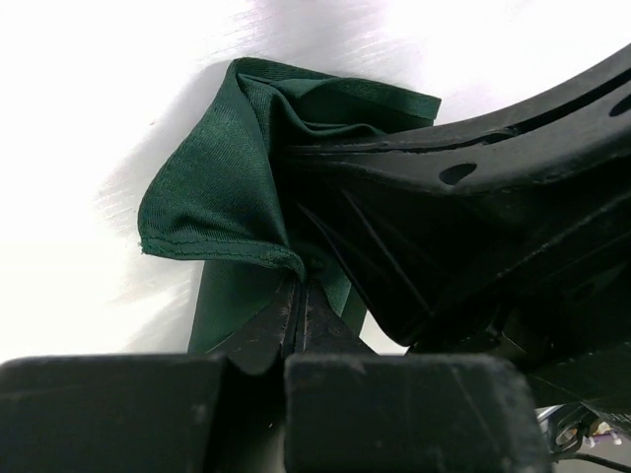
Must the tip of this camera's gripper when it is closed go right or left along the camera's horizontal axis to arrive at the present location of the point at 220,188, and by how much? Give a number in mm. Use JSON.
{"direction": "left", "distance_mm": 27}

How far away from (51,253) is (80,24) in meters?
0.08

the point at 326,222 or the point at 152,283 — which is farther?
the point at 152,283

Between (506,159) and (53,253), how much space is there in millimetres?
149

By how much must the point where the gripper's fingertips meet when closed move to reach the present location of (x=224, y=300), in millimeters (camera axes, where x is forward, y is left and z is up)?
(5, 32, -7)

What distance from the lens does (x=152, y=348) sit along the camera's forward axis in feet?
0.56

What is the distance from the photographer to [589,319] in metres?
0.08

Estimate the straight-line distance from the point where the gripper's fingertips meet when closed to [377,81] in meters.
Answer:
0.09

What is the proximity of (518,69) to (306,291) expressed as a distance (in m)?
0.15

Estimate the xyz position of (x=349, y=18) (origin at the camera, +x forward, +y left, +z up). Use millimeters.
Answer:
(143, -12, 84)

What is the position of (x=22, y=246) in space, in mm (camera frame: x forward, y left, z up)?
(134, 104, -2)

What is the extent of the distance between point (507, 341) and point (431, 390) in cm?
5.9

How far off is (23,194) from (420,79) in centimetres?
15.7

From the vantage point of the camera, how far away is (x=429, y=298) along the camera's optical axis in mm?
106

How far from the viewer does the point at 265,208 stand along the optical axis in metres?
0.13

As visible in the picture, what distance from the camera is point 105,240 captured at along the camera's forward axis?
14.4 centimetres

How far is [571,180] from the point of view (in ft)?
0.23

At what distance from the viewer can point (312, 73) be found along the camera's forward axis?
143mm

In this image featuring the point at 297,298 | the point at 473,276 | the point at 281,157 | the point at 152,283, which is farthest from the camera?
the point at 152,283

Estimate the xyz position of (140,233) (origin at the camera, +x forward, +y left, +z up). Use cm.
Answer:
(12.7, 5.9, 0.3)

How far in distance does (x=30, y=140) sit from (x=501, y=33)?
0.19m

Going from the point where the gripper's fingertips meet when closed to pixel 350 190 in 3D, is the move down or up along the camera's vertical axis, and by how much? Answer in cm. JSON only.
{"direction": "up", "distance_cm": 3.2}

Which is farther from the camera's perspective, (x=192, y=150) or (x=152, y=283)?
(x=152, y=283)

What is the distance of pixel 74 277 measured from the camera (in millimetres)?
145

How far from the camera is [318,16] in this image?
0.454ft

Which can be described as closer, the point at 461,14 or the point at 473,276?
the point at 473,276

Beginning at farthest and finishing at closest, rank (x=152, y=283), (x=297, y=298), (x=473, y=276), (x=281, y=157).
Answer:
(x=152, y=283) > (x=281, y=157) > (x=297, y=298) > (x=473, y=276)
